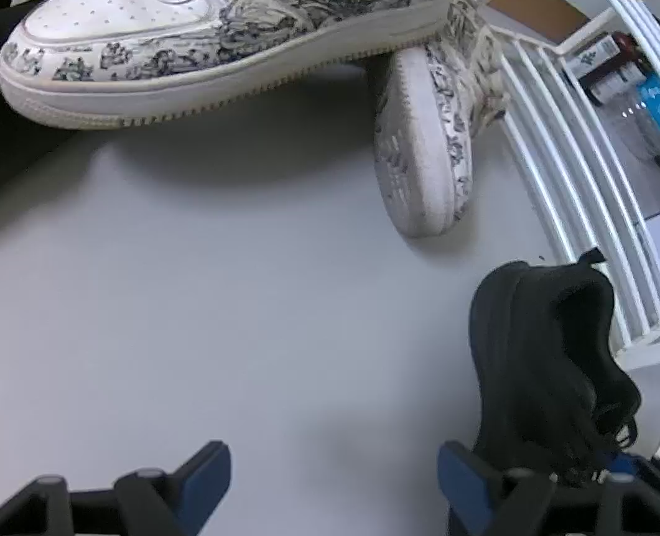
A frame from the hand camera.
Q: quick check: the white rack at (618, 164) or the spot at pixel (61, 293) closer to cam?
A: spot at pixel (61, 293)
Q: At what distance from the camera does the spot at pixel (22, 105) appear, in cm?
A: 17.8
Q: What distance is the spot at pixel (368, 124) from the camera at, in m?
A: 0.392
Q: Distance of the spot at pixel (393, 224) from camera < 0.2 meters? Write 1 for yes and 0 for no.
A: 0
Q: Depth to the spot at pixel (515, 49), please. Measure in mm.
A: 535
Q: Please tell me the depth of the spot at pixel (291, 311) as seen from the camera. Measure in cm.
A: 30.3
